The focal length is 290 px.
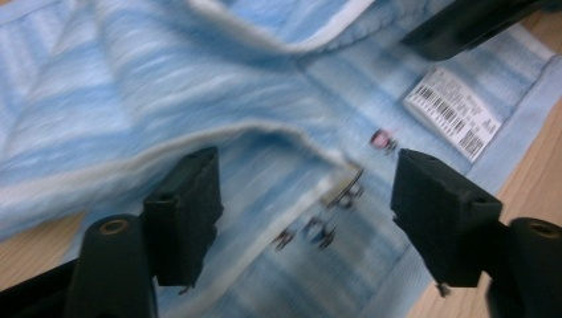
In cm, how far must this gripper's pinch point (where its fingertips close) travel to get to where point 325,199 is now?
1.6

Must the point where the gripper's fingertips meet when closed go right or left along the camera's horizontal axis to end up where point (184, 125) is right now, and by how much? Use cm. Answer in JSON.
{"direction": "left", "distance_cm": 4.4}

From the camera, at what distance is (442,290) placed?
0.365ft

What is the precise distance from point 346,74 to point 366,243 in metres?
0.080

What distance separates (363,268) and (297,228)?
0.100 feet

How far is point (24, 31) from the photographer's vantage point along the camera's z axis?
14.0 cm

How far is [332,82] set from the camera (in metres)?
0.141

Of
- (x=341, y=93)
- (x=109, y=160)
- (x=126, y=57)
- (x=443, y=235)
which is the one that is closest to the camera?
(x=443, y=235)

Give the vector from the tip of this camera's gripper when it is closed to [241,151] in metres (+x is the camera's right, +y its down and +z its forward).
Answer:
(-0.025, -0.010, 0.001)

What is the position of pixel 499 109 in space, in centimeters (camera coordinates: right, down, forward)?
(10.6, -2.4, 13.9)

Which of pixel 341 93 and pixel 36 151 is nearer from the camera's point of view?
pixel 36 151

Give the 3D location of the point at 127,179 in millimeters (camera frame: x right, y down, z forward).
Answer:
(-50, 7, 93)

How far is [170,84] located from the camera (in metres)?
0.123

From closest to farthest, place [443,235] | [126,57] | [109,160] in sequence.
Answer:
[443,235]
[109,160]
[126,57]

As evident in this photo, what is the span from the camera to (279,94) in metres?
0.134

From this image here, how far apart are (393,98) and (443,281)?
0.091 metres

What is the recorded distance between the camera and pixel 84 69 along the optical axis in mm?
111

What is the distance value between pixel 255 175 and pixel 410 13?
0.397 feet

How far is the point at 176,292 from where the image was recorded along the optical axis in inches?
3.83

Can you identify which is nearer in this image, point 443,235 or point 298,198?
point 443,235

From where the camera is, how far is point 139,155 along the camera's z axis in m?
0.094

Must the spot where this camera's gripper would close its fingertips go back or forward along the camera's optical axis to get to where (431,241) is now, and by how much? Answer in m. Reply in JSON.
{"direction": "back", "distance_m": 0.036}

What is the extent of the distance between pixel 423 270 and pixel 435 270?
44mm

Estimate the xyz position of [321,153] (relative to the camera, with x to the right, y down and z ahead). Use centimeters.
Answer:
(1.7, -0.3, 12.5)

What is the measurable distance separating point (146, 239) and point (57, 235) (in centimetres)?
6.7

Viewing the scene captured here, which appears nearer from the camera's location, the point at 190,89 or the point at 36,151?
the point at 36,151

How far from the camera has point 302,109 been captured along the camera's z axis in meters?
0.133
